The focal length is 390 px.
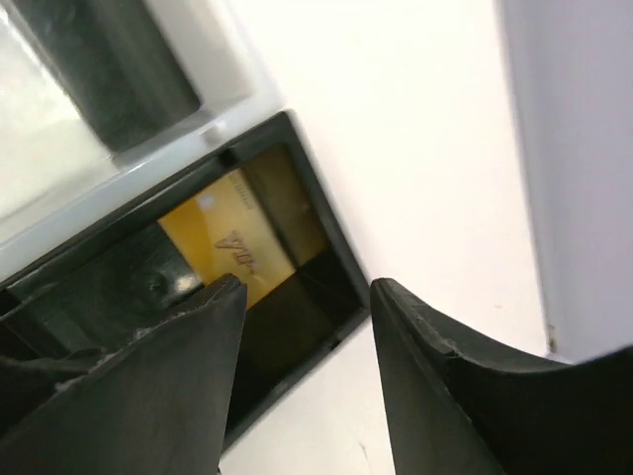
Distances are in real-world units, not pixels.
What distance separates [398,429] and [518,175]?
36.6cm

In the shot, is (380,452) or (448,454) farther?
(380,452)

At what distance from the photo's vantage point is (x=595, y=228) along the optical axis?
16.01 inches

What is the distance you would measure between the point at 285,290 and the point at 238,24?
162 millimetres

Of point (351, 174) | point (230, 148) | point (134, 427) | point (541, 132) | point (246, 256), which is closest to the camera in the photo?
point (134, 427)

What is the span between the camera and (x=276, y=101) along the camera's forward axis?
163 millimetres

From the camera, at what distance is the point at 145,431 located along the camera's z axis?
65mm

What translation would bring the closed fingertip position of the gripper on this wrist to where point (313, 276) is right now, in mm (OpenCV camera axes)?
(2, 8, 98)

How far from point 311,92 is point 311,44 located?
30 millimetres

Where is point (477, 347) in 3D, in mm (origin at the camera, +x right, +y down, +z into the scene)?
(32, 22, 77)

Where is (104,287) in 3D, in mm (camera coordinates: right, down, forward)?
(-113, 28, 207)

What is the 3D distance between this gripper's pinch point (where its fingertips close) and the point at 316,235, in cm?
5.7

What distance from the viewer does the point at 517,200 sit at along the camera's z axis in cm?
40.4

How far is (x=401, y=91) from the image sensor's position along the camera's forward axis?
293mm

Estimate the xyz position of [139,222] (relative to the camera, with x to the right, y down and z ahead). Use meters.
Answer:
(-0.063, -0.004, 0.141)

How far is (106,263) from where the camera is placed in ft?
0.673

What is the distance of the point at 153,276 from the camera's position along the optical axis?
22.0 cm

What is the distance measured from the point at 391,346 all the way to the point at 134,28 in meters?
0.185

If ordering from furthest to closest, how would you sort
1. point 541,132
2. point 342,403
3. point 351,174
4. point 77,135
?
point 541,132, point 342,403, point 351,174, point 77,135

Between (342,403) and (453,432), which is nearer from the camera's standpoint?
(453,432)

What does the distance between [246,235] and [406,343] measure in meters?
0.164

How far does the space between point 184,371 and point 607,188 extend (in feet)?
1.435

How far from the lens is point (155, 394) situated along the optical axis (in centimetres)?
6.6

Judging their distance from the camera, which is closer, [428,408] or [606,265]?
[428,408]

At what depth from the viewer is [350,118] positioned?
274 mm

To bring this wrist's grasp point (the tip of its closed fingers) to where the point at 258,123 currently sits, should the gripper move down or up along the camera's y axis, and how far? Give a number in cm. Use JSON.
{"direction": "up", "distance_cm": 6.5}

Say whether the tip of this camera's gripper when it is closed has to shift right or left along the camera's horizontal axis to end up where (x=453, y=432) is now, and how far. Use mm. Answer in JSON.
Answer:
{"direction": "right", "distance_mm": 26}
